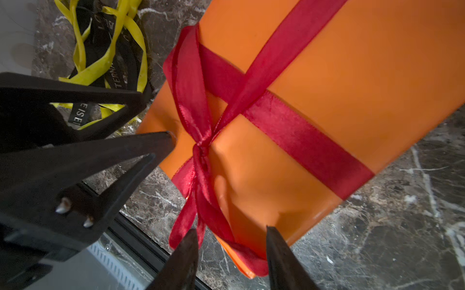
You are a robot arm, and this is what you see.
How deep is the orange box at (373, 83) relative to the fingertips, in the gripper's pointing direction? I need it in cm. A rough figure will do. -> 2 centimetres more.
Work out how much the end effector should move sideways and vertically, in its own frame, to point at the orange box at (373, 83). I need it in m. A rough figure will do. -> In the gripper's frame, pointing the fingers straight at the orange box at (373, 83) calls for a shift of 0.07 metres to the right and 0.08 metres up.
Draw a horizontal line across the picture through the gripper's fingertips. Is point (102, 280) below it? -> Yes.
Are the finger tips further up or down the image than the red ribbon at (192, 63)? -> In the image, the finger tips appear further down.
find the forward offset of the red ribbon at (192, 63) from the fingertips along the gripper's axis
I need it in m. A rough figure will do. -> 0.05 metres or so.
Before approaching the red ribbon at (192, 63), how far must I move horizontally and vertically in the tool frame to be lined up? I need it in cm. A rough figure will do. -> It's 3 centimetres to the left and 8 centimetres up in the gripper's frame.
